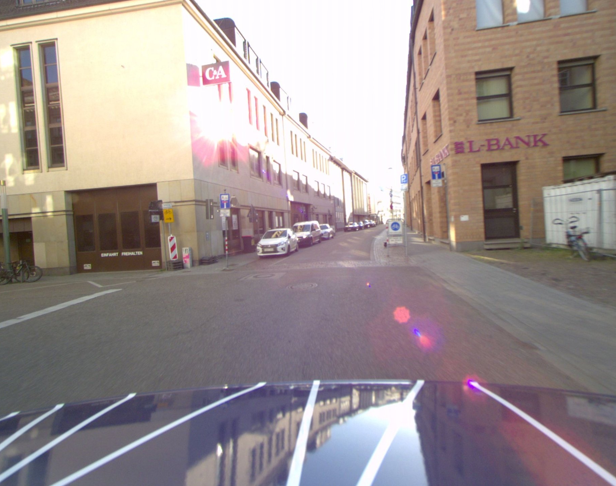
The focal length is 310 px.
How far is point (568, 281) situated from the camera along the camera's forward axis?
23.0ft

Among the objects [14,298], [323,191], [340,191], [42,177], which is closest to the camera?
[14,298]

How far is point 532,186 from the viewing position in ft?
38.4

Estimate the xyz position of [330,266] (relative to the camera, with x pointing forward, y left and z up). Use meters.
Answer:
(12.64, -0.95, -0.95)

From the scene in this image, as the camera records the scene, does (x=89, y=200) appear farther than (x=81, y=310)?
Yes

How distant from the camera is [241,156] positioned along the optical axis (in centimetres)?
1902

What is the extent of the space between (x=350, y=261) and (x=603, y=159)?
1066 centimetres

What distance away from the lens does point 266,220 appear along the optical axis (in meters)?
23.0

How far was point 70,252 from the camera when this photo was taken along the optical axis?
15417mm

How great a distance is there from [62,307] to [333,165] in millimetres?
42801

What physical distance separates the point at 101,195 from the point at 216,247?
6.09m

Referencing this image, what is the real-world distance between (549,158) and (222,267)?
14259 mm

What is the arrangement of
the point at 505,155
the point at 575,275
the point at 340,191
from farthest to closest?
the point at 340,191
the point at 505,155
the point at 575,275

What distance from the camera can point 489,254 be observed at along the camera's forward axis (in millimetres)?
12195

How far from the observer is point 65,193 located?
597 inches

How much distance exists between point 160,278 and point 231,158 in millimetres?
8307

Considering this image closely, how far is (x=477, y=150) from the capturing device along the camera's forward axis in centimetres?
1196

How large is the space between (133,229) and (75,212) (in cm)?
323

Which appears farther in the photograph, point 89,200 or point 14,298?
point 89,200

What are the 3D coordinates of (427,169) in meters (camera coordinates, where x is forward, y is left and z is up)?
(17.12, -6.85, 4.20)

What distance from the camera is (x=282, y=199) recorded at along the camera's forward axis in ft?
88.5

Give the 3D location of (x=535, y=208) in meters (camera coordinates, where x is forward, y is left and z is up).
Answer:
(11.65, -8.90, 1.35)

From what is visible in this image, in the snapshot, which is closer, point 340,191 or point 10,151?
point 10,151
